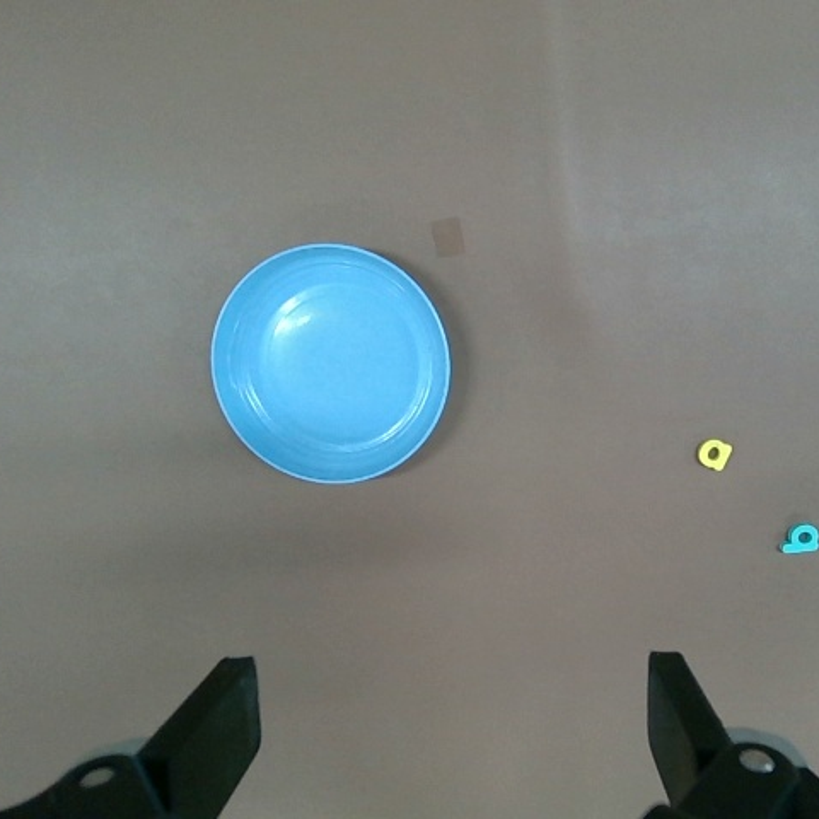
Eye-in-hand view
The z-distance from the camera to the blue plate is 22.2 inches.
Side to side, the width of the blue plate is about 7.7 inches.
